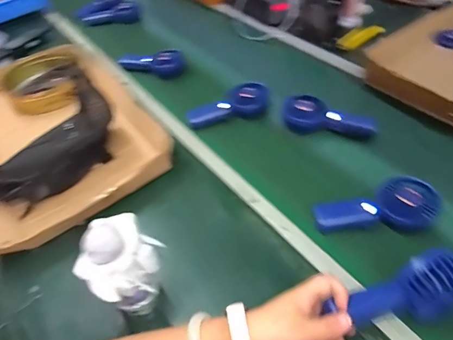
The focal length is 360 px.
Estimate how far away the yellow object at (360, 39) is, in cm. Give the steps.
Opposite edges: (339, 48), (379, 25)
Actual size: about 12.0 cm
Size in pixels = sqrt((379 - 339)^2 + (48 - 25)^2) = 46 px
Depth = focal length * actual size / size in pixels = 360 * 12.0 / 46 = 93.9 cm
